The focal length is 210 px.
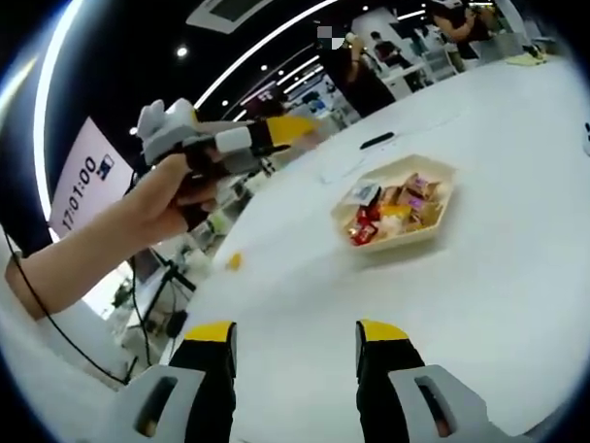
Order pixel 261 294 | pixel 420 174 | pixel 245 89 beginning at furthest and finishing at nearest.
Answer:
1. pixel 245 89
2. pixel 261 294
3. pixel 420 174

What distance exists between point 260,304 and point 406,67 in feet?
12.895

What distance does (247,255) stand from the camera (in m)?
0.540

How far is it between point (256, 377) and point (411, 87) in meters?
3.192

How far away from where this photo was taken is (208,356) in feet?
0.223

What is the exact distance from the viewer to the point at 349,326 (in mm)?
197

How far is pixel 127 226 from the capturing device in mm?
152

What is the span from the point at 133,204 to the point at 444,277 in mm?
316

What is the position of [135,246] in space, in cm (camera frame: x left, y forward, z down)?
(16.6, 16.5, 2.4)

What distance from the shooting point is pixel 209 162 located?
0.177 metres

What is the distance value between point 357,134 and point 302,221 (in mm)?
510

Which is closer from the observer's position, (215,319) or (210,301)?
(215,319)

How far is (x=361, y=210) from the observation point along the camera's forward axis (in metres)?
0.319

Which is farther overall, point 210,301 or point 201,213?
point 210,301

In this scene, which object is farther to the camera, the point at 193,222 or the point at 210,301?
the point at 210,301

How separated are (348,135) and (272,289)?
2.493 ft

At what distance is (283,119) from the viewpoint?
0.187 m

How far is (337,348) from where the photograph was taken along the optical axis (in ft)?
0.608

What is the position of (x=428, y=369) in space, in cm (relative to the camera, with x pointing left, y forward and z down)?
(-5.0, 4.9, 5.5)

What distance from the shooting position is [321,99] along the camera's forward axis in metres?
4.856

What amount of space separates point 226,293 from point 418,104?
92.1 centimetres

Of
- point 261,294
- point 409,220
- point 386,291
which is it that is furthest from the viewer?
point 261,294

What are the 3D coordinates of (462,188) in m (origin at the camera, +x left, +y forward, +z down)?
(-0.239, 0.219, -0.049)
